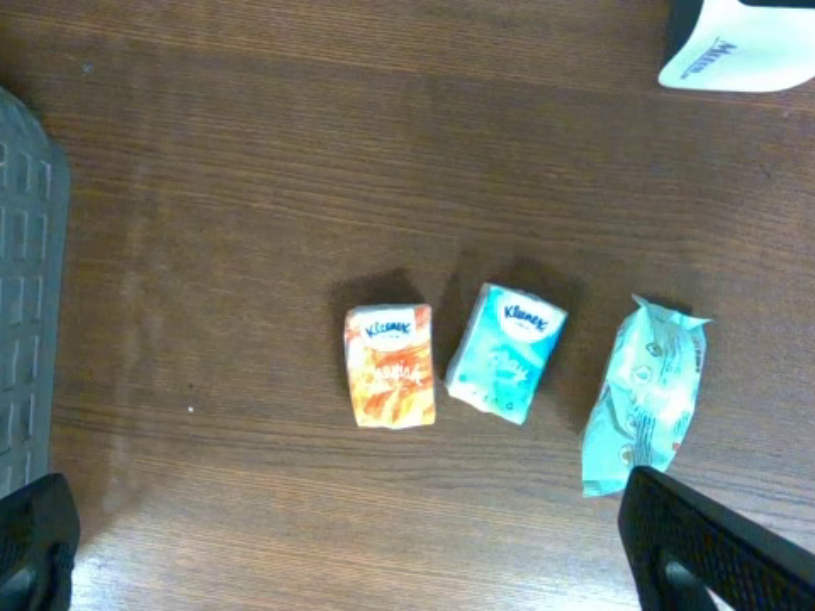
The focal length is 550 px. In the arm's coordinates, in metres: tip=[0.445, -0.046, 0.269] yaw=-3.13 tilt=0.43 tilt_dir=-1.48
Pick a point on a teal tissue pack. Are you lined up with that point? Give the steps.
Teal tissue pack: pixel (515, 325)
Where the gripper would land: (367, 351)
Gap right in the image ≈ 0.091 m
Gap up in the image ≈ 0.017 m
Image right, in the arm's axes = (cos(yaw), sin(yaw)) = (cos(-3.13), sin(-3.13)) = (-1.000, -0.012)
Image up, in the arm's axes = (-sin(yaw), cos(yaw)) = (0.012, -1.000)
Move = gap right × image right + gap up × image up = 0.091 × (-1.000, -0.012) + 0.017 × (0.012, -1.000) = (-0.091, -0.018) m
Goal = tip + move = (0.445, -0.046) + (-0.091, -0.018) = (0.354, -0.064) m
Length of the move = √((-0.091)² + (-0.018)²) = 0.093 m
Lined up (within 0.02 m)? 0.093 ≥ 0.02, so no
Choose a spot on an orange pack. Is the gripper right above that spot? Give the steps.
Orange pack: pixel (387, 330)
Where the gripper would land: (367, 351)
Gap right in the image ≈ 0.013 m
Gap up in the image ≈ 0.013 m
Image right, in the arm's axes = (cos(yaw), sin(yaw)) = (cos(-3.13), sin(-3.13)) = (-1.000, -0.012)
Image up, in the arm's axes = (-sin(yaw), cos(yaw)) = (0.012, -1.000)
Move = gap right × image right + gap up × image up = 0.013 × (-1.000, -0.012) + 0.013 × (0.012, -1.000) = (-0.013, -0.013) m
Goal = tip + move = (0.445, -0.046) + (-0.013, -0.013) = (0.432, -0.059) m
Length of the move = √((-0.013)² + (-0.013)²) = 0.018 m
Lined up (within 0.02 m)? 0.018 < 0.02, so yes
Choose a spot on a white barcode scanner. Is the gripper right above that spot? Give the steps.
White barcode scanner: pixel (749, 44)
Where the gripper would land: (367, 351)
Gap right in the image ≈ 0.210 m
Gap up in the image ≈ 0.175 m
Image right, in the arm's axes = (cos(yaw), sin(yaw)) = (cos(-3.13), sin(-3.13)) = (-1.000, -0.012)
Image up, in the arm's axes = (-sin(yaw), cos(yaw)) = (0.012, -1.000)
Move = gap right × image right + gap up × image up = 0.210 × (-1.000, -0.012) + 0.175 × (0.012, -1.000) = (-0.208, -0.178) m
Goal = tip + move = (0.445, -0.046) + (-0.208, -0.178) = (0.237, -0.224) m
Length of the move = √((-0.208)² + (-0.178)²) = 0.274 m
Lined up (within 0.02 m)? 0.274 ≥ 0.02, so no
